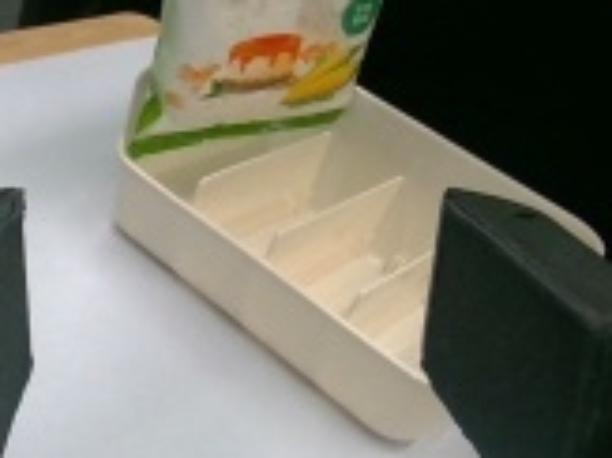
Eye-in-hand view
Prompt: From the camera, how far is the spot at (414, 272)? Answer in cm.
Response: Depth: 44.0 cm.

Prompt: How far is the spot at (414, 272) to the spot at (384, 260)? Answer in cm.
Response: roughly 7.3 cm

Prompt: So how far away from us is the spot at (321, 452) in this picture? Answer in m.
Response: Approximately 0.380 m.

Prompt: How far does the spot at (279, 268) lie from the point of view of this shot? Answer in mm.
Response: I'd estimate 423 mm.

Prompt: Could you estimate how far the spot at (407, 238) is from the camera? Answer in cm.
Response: The depth is 50.1 cm.

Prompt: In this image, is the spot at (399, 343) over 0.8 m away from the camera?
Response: nope

